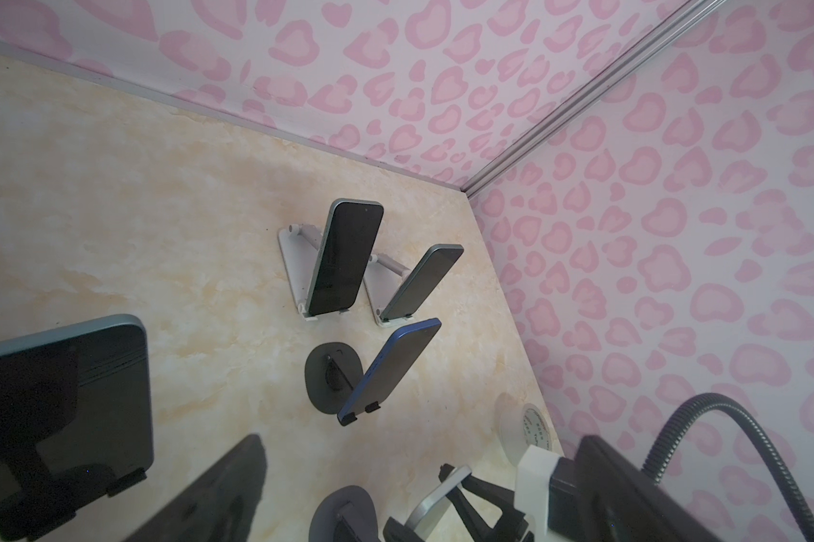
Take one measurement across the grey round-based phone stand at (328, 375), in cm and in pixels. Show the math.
True size ≈ 8.1 cm
Endpoints: (311, 402), (348, 346)
Size in pixels = sqrt((348 - 311)^2 + (402 - 346)^2) = 67 px
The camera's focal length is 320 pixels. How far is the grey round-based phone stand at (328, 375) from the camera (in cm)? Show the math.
Distance = focal length * true size / size in pixels = 320 * 8.1 / 67 = 38.7 cm
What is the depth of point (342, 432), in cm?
38.9
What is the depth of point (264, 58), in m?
0.43
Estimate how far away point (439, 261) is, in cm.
43.5
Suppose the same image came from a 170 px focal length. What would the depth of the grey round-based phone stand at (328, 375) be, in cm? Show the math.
Distance = focal length * true size / size in pixels = 170 * 8.1 / 67 = 20.6 cm
